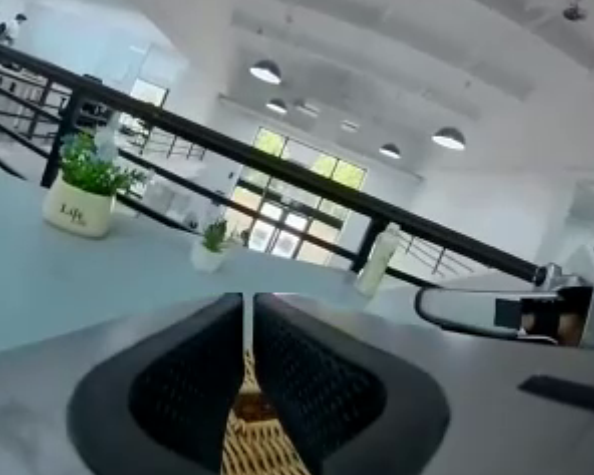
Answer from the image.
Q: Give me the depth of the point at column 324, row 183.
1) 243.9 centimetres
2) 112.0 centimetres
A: 2
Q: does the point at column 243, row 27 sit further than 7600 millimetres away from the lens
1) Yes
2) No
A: 2
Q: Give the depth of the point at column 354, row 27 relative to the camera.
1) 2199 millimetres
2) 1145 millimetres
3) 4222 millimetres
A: 3
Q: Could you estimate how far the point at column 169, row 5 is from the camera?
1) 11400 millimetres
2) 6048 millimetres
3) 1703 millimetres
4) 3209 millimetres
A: 4
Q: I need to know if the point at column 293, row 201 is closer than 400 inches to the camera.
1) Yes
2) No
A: 1
